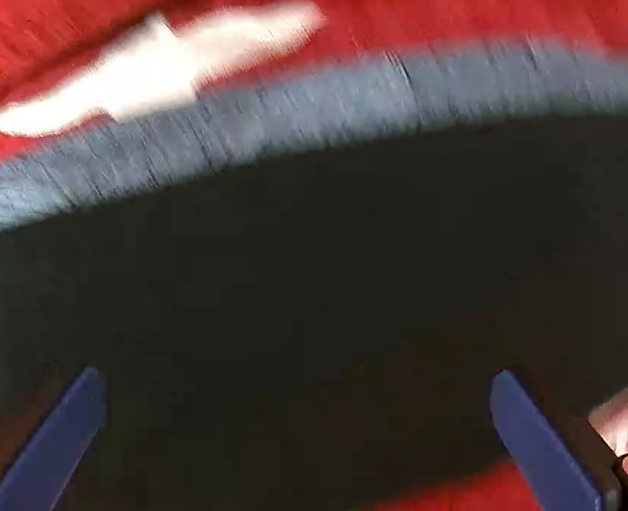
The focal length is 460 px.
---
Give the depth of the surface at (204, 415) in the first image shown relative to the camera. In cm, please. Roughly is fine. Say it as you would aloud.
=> seventeen centimetres
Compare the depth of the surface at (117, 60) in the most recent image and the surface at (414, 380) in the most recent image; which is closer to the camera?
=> the surface at (414, 380) in the most recent image
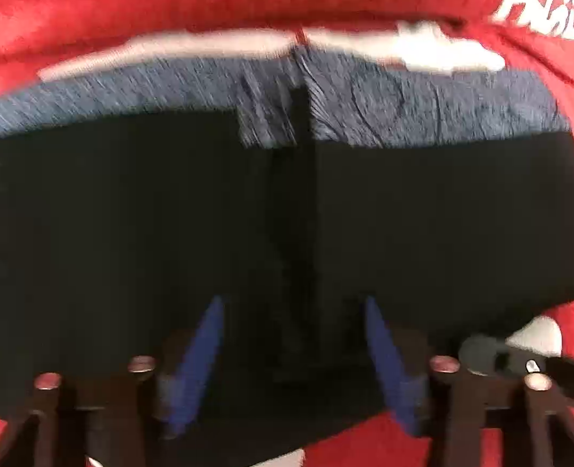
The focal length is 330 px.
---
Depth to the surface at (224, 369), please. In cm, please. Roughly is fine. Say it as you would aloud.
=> fourteen centimetres
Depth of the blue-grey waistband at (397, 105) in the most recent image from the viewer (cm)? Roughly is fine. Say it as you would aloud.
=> eighteen centimetres
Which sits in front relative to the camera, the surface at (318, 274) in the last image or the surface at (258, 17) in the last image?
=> the surface at (318, 274) in the last image
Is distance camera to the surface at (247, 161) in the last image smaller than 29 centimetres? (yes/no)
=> yes
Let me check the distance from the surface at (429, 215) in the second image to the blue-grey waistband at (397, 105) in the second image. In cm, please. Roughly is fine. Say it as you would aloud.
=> seven centimetres
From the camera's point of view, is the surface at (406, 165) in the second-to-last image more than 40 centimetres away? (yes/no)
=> no
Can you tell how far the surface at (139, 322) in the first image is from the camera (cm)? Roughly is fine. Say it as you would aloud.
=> eighteen centimetres
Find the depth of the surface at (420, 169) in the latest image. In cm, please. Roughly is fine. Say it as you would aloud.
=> seventeen centimetres
